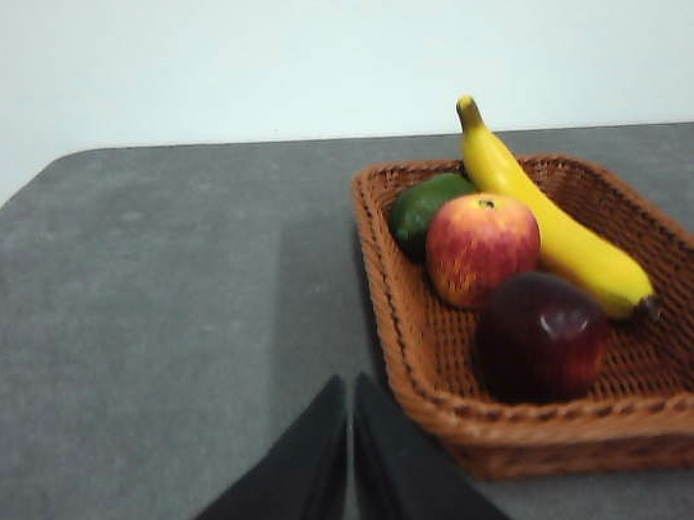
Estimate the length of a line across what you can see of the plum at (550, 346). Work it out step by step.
Actual size ≈ 6.0 cm
Edges: (478, 320), (600, 364)
Size in pixels = √((600 - 478)² + (364 - 320)²) = 130 px
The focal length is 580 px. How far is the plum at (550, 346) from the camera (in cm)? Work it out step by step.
Depth = focal length · actual size / size in pixels = 580 · 6.0 / 130 = 26.8 cm
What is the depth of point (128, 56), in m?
0.660
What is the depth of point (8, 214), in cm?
54.0
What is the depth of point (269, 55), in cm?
67.5
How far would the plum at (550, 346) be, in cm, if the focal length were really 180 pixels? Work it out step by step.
Depth = focal length · actual size / size in pixels = 180 · 6.0 / 130 = 8.3 cm
